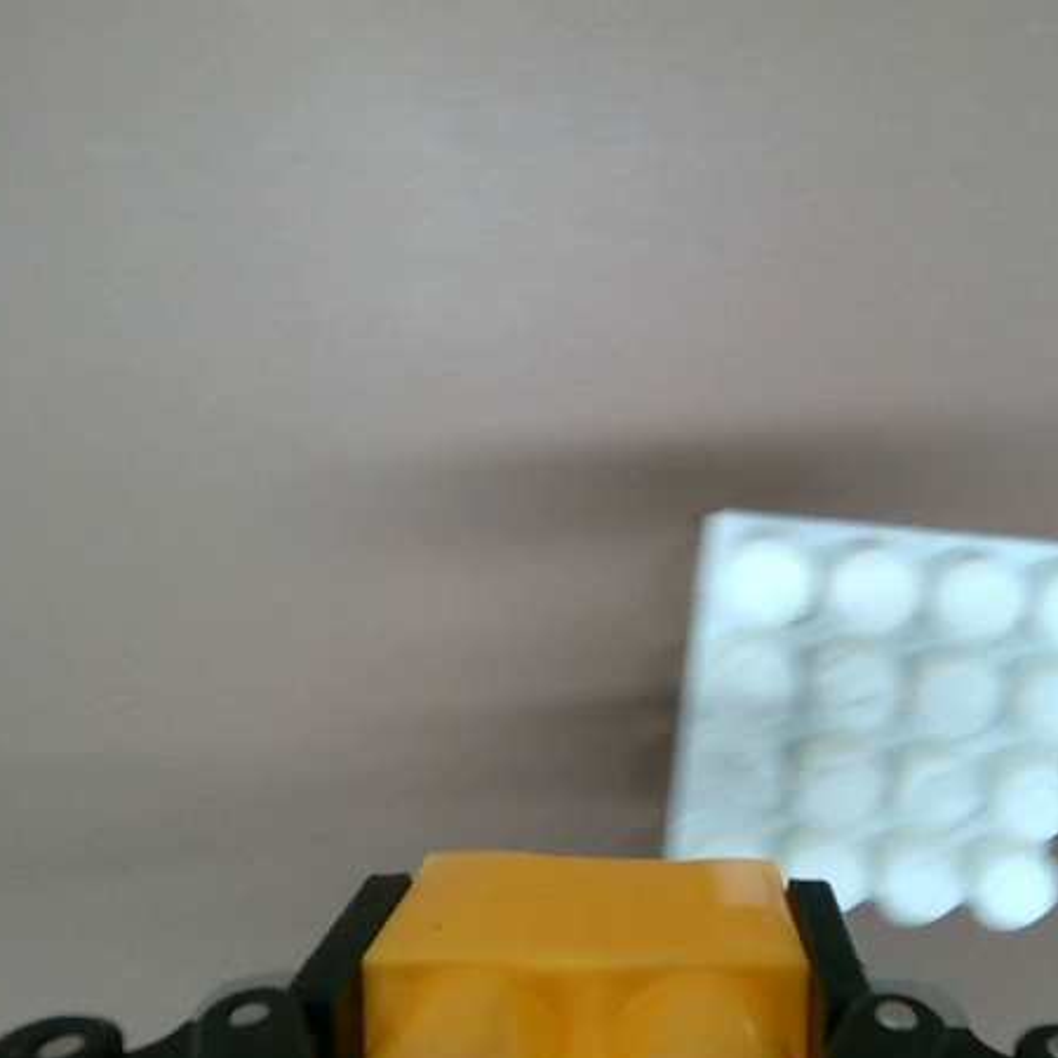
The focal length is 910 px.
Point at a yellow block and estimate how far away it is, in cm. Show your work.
Position in the image: (546, 993)
Edge pixels: (365, 990), (807, 990)
Apparent span = 807 - 365 = 442 px
Actual span ~ 6.1 cm
Depth = focal length * actual span / apparent span = 910 * 6.1 / 442 = 12.6 cm
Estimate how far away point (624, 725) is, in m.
0.29
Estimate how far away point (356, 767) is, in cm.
29.1
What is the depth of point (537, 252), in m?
0.26
